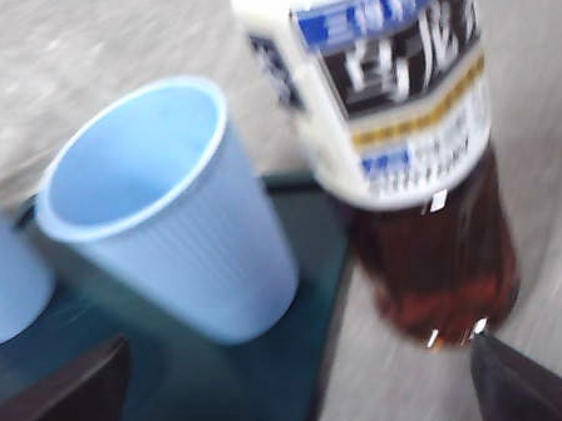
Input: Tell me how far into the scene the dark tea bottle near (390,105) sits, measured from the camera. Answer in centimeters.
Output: about 14.8 centimeters
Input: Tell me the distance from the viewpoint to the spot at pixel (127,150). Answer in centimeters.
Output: about 26.6 centimeters
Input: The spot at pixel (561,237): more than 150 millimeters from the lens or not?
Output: yes
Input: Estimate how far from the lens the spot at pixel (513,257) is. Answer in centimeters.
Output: about 23.2 centimeters
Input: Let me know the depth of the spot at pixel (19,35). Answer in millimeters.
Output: about 664 millimeters
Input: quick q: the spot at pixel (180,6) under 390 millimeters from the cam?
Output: no
